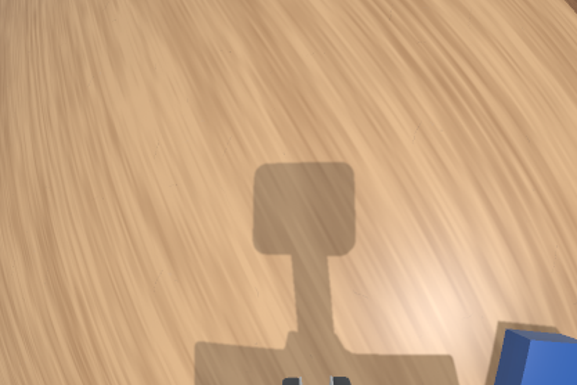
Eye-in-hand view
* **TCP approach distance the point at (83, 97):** 14.2 cm.
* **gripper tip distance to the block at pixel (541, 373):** 9.0 cm.
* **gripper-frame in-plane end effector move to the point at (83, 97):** Left by 15.5 cm; up by 11.1 cm.
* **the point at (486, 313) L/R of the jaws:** Right.
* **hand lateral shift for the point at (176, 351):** Left by 6.9 cm.
